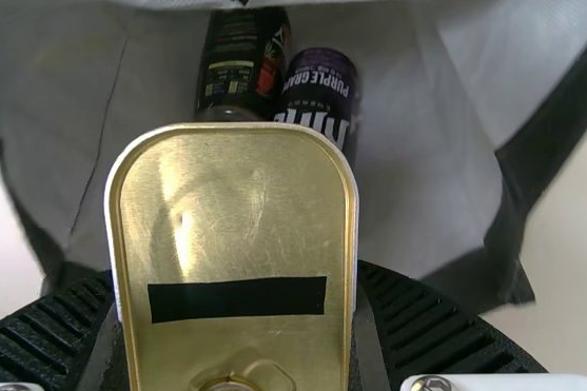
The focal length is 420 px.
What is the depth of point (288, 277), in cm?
9.5
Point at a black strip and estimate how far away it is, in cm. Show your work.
Location: (236, 298)
Edges: (149, 303), (325, 294)
Size in the image = sqrt((325 - 149)^2 + (303 - 294)^2) = 176 px
Real size ≈ 4.0 cm
Distance from the camera = focal length * real size / size in the image = 420 * 4.0 / 176 = 9.5 cm
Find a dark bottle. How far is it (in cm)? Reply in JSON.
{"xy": [242, 60], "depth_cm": 30.0}
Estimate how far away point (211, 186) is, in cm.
9.1
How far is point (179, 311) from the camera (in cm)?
9.4
